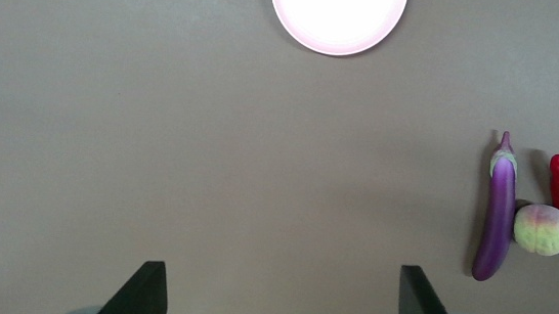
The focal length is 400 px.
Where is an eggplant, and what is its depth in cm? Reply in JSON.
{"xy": [500, 221], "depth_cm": 61.6}
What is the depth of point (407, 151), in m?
0.63
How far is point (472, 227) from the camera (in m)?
0.66
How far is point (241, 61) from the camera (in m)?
0.61
